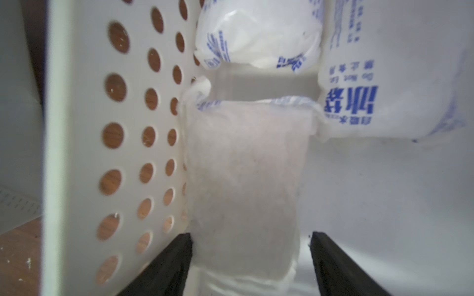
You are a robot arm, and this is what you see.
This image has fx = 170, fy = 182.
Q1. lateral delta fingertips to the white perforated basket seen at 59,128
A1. 52mm left

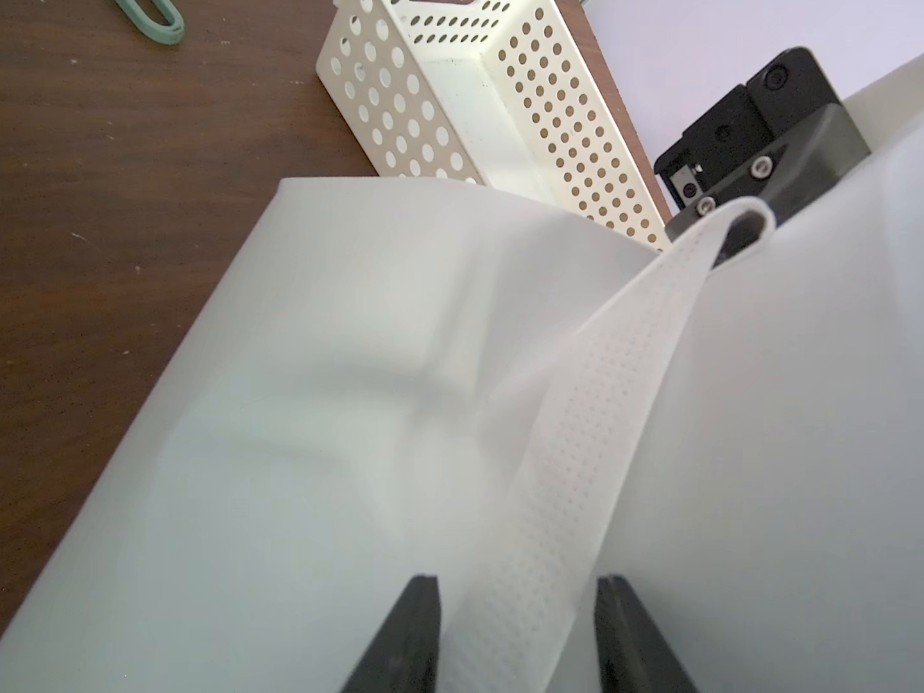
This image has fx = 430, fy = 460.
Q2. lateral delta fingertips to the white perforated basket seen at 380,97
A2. 83mm left

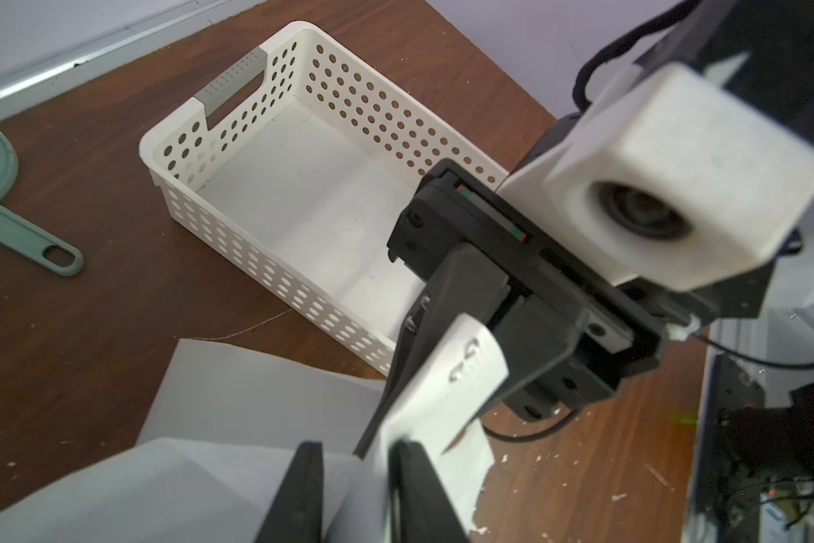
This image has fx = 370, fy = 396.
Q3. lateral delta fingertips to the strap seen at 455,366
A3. 24mm right

